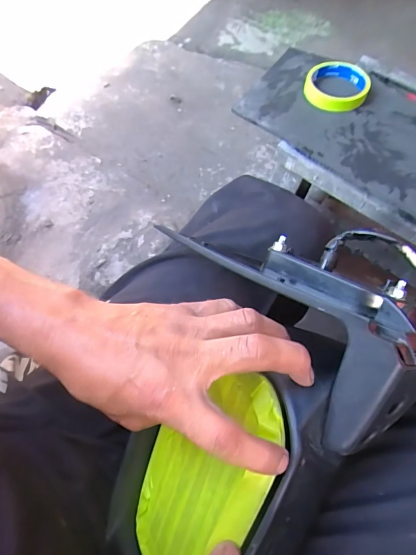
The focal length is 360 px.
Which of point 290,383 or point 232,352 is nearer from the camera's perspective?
point 232,352

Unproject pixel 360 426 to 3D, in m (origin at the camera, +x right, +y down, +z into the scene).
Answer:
(0.094, 0.092, 0.224)

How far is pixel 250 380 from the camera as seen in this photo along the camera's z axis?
10.53 inches

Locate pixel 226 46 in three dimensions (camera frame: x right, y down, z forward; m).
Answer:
(0.060, -0.742, 1.166)

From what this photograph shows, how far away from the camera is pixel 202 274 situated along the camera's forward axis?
14.21 inches

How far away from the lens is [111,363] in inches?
8.82

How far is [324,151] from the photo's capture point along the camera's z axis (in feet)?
1.56

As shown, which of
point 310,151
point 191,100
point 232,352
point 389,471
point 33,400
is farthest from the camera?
point 191,100

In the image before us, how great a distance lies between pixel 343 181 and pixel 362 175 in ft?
0.07

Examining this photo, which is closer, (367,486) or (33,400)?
(367,486)

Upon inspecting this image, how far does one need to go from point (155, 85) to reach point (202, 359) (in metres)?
1.04

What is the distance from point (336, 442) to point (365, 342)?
0.222 feet

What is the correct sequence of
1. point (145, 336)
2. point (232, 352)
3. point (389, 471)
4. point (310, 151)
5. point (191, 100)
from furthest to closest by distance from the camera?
1. point (191, 100)
2. point (310, 151)
3. point (389, 471)
4. point (145, 336)
5. point (232, 352)

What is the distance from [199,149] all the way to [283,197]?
24.47 inches

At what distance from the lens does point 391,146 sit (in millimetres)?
493

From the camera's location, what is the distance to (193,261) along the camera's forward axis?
1.174 feet

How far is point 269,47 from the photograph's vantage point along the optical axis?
1.17m

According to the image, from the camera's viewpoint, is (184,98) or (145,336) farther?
(184,98)

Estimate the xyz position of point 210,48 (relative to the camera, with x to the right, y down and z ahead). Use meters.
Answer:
(0.008, -0.758, 1.202)

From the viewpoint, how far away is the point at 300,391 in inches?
9.32

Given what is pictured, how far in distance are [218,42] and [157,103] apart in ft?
1.29

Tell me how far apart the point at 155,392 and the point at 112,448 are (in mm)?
178

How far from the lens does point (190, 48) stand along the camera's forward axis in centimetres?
117.5
